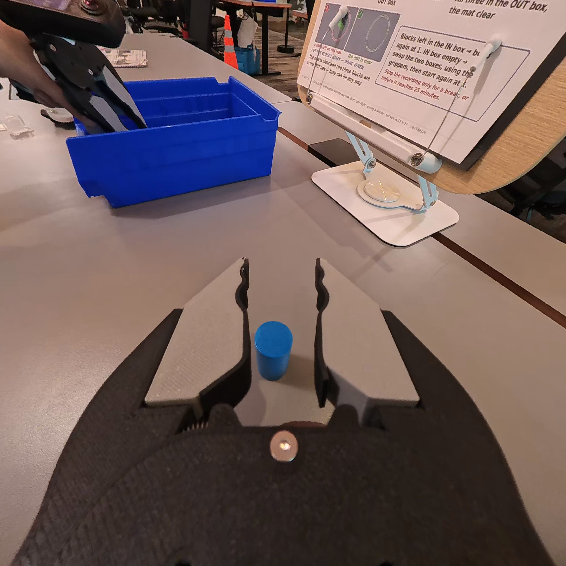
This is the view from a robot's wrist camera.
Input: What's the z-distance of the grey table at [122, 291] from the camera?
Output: The camera is 26.9 cm from the grey table at [122, 291].
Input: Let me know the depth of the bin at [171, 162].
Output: 34.2 cm.
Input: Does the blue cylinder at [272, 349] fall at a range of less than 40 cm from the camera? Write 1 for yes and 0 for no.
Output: 1
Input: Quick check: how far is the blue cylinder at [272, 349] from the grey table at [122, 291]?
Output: About 20.2 cm apart.
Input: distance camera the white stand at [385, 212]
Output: About 38.6 cm from the camera.
